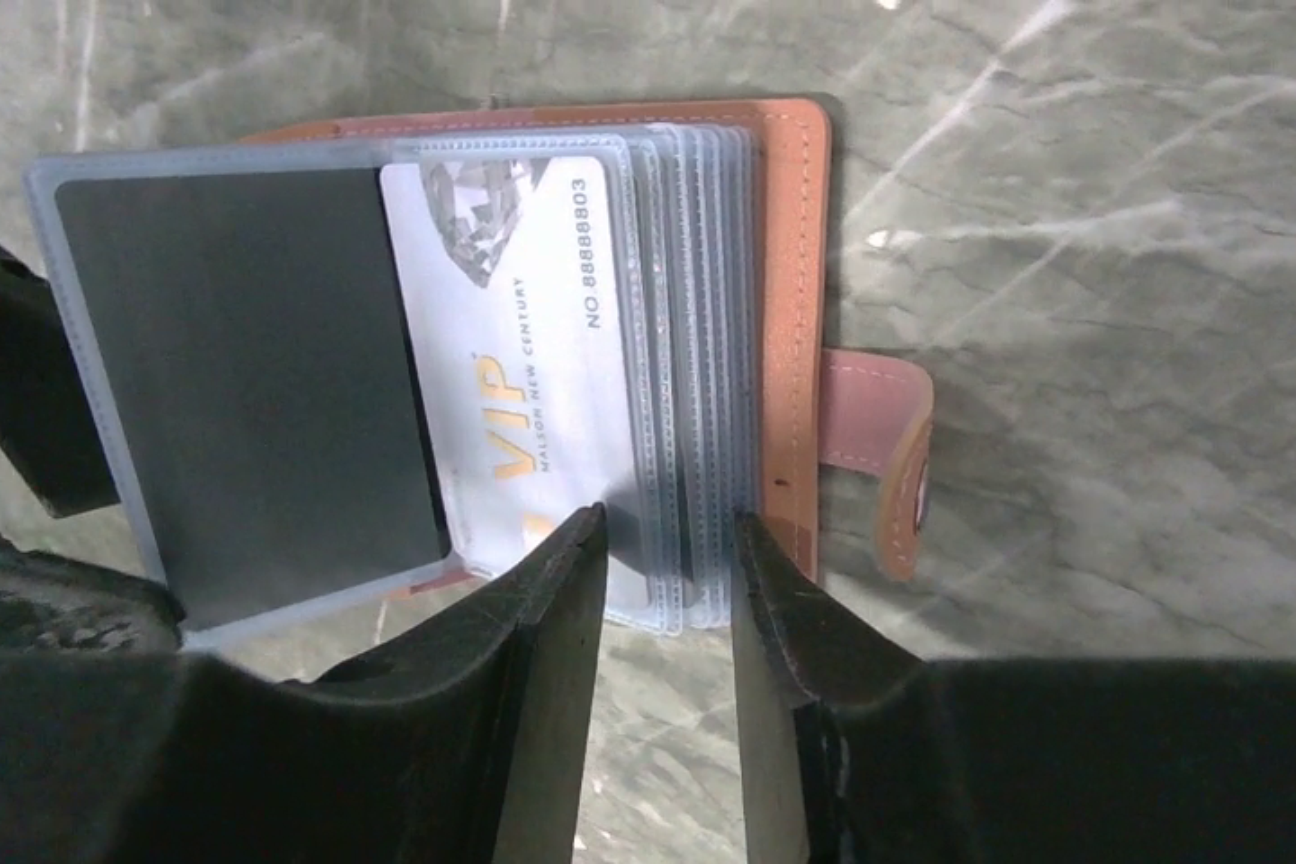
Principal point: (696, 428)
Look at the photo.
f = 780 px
**Where in 3D space is the leather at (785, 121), relative to the camera? Use the camera axes x right, y down, z forward and give the answer in centimeters.**
[1.4, -5.0, 12.6]

